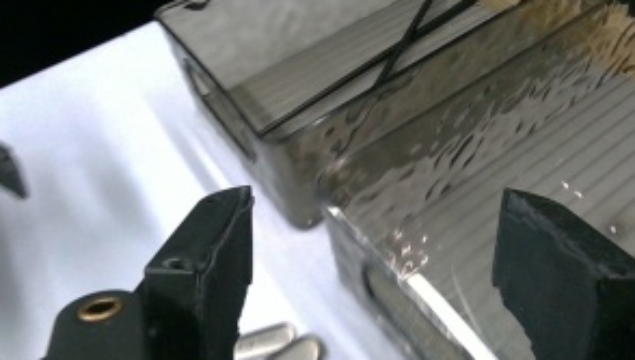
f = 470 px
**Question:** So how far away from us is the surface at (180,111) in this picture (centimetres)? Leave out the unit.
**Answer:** 36.3

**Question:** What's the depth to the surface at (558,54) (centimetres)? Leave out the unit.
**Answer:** 25.2

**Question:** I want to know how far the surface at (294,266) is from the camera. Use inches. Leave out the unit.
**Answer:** 10.2

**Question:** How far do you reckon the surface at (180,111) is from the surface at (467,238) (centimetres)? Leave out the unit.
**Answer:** 23.3

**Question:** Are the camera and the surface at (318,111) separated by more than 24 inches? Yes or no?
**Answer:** No.

